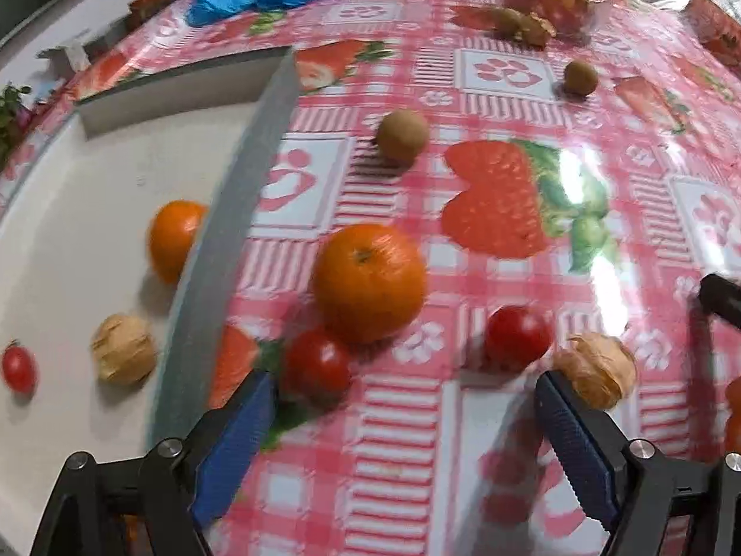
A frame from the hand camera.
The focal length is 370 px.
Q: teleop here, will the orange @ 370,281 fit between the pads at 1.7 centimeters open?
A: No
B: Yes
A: A
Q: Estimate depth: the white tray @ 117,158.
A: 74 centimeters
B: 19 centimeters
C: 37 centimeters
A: B
